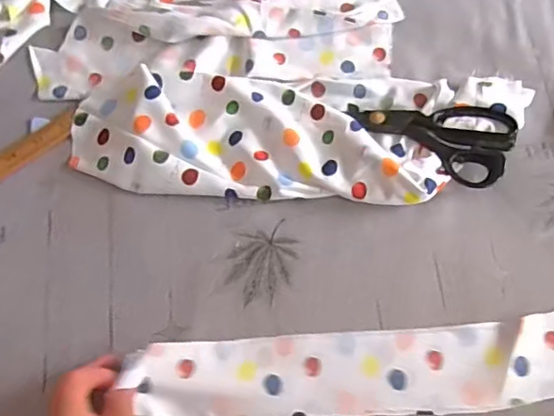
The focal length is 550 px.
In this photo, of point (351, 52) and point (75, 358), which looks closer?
point (75, 358)

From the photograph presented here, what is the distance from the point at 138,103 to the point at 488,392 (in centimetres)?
48.2

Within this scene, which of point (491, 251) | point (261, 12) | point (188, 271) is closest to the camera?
point (491, 251)

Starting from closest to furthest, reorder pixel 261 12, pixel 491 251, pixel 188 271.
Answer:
pixel 491 251 < pixel 188 271 < pixel 261 12

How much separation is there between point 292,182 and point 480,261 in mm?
215

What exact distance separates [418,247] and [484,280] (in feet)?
0.25

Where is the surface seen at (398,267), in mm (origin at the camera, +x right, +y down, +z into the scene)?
(125, 61, 556)

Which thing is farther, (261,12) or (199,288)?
(261,12)

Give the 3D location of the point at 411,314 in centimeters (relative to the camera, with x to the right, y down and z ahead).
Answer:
(13.7, 10.9, 54.6)

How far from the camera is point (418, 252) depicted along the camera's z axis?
55.8 cm

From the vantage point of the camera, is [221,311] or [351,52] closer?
[221,311]

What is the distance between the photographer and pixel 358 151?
0.58m

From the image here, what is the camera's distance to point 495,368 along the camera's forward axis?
0.51 metres

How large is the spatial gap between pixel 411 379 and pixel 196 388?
0.21 m

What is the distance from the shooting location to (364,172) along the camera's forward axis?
22.50 inches

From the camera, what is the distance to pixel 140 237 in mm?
630

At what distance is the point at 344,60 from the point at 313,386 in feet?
1.21

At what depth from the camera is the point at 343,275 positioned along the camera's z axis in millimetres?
565

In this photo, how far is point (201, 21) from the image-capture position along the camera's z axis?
0.68 metres

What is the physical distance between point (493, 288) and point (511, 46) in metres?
0.29

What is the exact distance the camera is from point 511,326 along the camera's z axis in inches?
20.43

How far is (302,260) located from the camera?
0.58m

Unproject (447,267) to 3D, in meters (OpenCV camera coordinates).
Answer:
(0.176, 0.062, 0.552)
